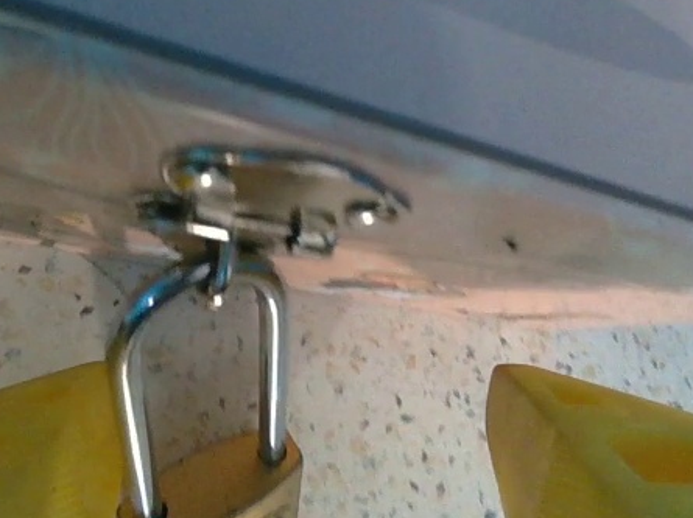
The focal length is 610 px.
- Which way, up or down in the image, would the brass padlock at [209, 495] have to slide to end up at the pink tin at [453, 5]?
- up
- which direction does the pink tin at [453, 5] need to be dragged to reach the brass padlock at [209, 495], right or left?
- left
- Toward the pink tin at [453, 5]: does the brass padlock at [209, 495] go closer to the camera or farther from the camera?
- closer
